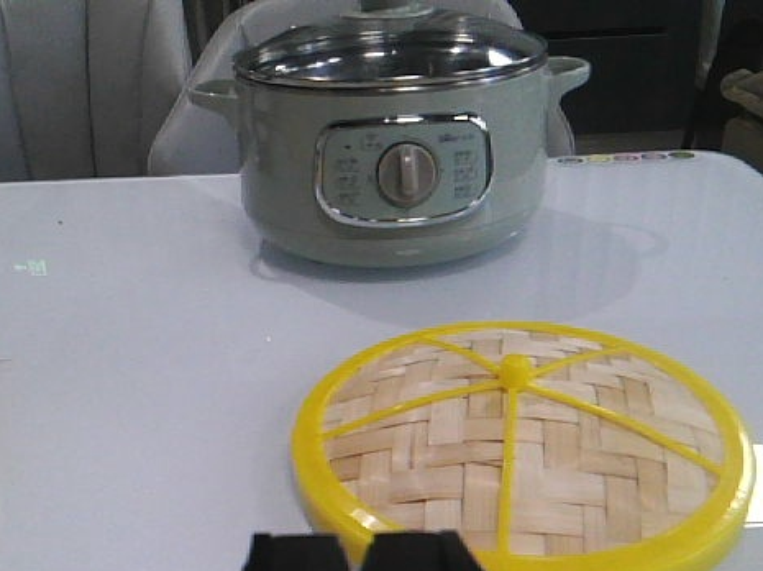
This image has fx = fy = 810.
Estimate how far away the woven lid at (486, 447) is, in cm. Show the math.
Actual size ~ 21.0 cm
Edges: (314, 391), (739, 531)
Size in the image = sqrt((739 - 314)**2 + (531 - 391)**2) = 447 px
Depth = focal length * actual size / size in the image = 810 * 21.0 / 447 = 38.1 cm
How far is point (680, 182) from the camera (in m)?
0.762
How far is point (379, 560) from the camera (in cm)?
10.8
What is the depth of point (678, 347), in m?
0.497
